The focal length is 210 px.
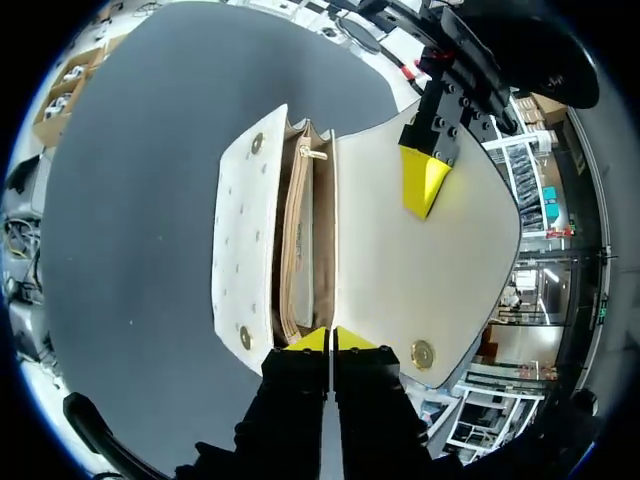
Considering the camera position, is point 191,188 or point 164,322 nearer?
point 164,322

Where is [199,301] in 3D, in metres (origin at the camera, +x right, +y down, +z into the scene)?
(-0.146, 0.059, 0.195)

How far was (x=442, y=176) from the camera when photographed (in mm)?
101

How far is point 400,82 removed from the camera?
7.233 ft

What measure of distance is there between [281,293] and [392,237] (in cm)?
8.3

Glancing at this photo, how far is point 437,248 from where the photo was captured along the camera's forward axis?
0.367 ft

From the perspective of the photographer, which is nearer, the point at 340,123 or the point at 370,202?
the point at 370,202

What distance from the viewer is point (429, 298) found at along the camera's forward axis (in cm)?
11.5

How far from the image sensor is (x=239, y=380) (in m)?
0.212

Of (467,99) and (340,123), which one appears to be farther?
(340,123)

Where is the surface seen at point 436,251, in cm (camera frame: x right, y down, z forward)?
(6.1, 0.2, 11.2)

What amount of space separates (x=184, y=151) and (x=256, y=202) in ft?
0.489

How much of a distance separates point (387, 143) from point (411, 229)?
6.6 cm

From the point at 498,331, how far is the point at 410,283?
15.468 feet

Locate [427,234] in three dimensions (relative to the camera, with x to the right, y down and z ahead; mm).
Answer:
(57, -8, 117)

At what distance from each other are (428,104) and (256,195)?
0.128 metres

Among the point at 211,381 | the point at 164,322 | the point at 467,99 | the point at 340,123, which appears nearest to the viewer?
the point at 467,99

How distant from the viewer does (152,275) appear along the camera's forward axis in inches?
6.38

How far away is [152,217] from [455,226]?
26.7 cm

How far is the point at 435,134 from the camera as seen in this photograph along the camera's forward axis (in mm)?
88

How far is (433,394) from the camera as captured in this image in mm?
1237

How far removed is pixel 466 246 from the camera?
0.314 ft

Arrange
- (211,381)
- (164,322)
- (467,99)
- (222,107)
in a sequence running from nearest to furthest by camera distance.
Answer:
(467,99), (164,322), (211,381), (222,107)
